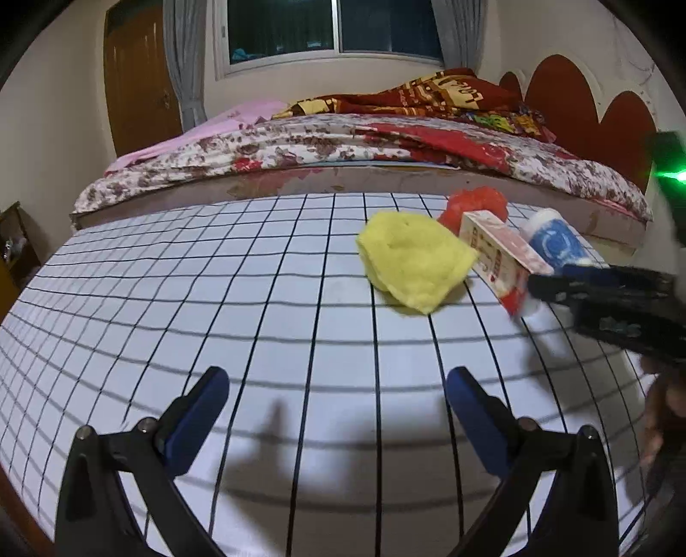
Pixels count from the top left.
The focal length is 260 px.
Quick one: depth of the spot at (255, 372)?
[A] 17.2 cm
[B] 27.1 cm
[A]
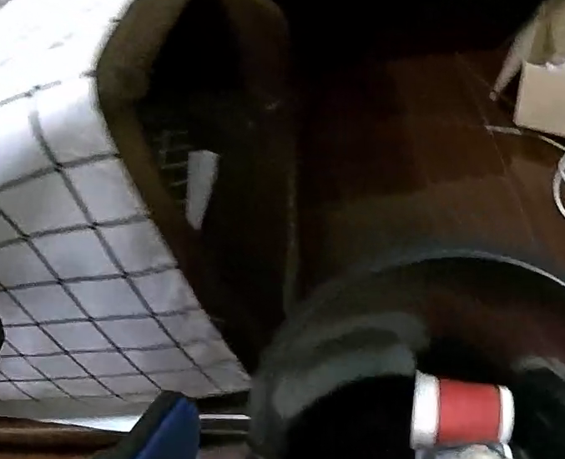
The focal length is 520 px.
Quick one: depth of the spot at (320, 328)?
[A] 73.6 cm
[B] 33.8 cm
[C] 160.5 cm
[B]
